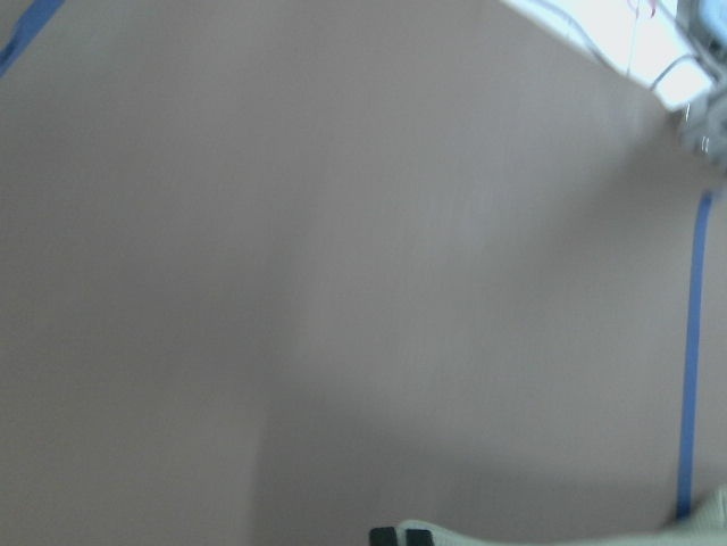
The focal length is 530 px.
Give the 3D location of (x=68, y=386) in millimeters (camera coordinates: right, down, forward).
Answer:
(-112, 42, 200)

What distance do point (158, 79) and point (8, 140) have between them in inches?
2.67

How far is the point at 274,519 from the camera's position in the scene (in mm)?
211

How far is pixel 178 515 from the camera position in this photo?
0.200 metres

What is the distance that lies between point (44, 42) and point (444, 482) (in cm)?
26.3

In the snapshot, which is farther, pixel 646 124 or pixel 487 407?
pixel 646 124

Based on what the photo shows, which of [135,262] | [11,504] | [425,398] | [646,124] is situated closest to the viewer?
[11,504]

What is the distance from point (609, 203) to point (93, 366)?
0.291m

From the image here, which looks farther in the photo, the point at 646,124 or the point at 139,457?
the point at 646,124

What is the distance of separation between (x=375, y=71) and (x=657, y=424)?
0.816ft

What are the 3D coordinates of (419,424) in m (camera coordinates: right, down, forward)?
(0.026, 0.069, 0.244)

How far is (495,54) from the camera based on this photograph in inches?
12.62

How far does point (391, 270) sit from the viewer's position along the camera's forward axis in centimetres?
25.9

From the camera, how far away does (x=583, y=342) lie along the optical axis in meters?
0.289

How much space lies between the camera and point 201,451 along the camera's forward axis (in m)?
0.209

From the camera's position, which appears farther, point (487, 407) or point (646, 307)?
point (646, 307)

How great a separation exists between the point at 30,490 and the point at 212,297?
9.5 centimetres

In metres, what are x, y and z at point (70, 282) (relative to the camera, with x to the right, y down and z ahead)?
(-0.116, 0.003, 0.209)

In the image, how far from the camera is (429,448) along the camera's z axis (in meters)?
0.243

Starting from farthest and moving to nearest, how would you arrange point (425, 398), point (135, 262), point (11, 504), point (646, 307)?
1. point (646, 307)
2. point (425, 398)
3. point (135, 262)
4. point (11, 504)

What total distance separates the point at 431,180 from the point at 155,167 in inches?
5.36

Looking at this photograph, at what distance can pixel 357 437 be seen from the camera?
232 mm

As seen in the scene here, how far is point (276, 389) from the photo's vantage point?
0.741ft
